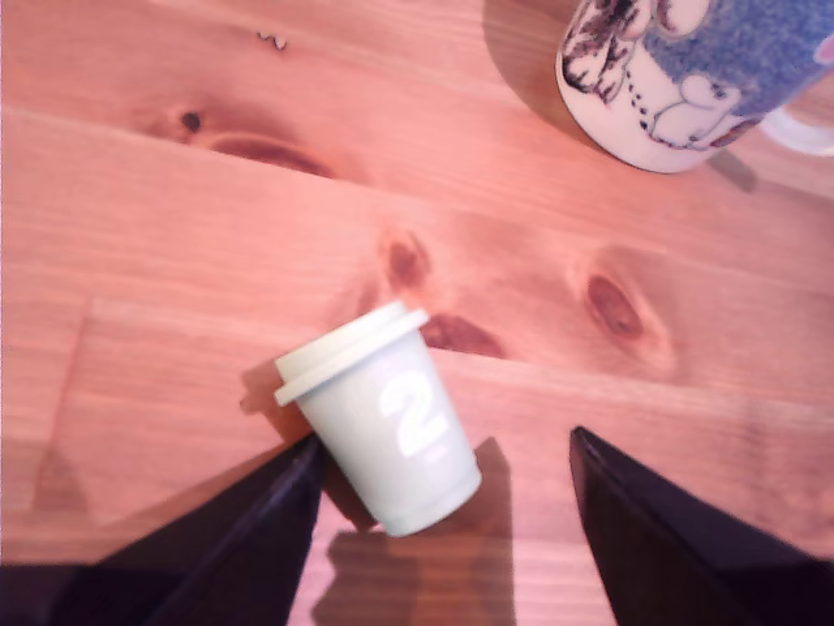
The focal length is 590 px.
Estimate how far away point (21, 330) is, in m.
0.127
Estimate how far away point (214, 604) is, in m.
0.084
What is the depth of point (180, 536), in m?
0.088
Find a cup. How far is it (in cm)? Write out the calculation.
Location: (366, 385)
Opposite edges: (337, 328), (434, 522)
Size in pixels = sqrt((434 - 337)^2 + (522 - 328)^2) = 217 px
Real size ≈ 4.3 cm
Depth = focal length * real size / size in pixels = 590 * 4.3 / 217 = 11.7 cm
